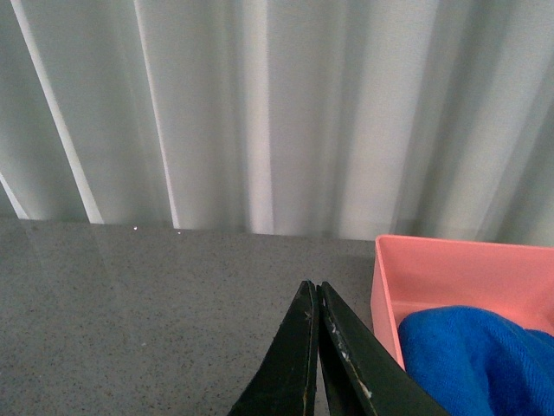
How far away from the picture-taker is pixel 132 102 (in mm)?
520

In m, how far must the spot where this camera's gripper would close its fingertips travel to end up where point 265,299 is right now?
0.38

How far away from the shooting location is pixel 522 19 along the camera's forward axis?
15.59 inches

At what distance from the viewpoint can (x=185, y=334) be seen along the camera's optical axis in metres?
0.41

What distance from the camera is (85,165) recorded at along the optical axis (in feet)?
1.81

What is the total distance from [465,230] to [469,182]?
0.09m

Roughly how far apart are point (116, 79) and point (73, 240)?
27.7cm

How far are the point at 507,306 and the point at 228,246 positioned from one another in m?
0.41

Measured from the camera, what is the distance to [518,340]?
31.5cm

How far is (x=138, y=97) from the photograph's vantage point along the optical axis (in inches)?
20.10

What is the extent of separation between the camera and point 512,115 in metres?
0.44

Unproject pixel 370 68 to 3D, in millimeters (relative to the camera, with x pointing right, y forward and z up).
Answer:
(121, 447, 188)

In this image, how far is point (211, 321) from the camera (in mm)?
431

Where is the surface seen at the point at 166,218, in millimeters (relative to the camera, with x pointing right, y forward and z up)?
(-199, 618, -12)

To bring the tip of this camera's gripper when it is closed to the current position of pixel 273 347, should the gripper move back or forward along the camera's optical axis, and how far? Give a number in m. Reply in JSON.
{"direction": "back", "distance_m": 0.028}

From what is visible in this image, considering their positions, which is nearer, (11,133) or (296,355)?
(296,355)

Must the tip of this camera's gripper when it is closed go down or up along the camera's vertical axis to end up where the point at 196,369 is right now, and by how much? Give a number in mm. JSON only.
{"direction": "down", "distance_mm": 149}

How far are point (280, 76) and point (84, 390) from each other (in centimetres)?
43.2

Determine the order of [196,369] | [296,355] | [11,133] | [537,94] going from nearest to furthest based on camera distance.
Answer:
[296,355]
[196,369]
[537,94]
[11,133]

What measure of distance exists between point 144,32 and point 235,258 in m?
0.33

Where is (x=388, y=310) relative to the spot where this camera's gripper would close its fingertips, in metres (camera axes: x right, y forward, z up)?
(0.100, 0.234, -0.073)

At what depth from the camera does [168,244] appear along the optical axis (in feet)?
1.86

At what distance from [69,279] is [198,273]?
18.7 centimetres

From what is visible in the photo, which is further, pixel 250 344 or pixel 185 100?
pixel 185 100

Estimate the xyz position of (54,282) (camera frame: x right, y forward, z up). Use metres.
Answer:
(-0.321, 0.492, -0.101)

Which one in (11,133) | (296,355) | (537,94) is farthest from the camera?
(11,133)

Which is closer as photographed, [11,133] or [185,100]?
[185,100]
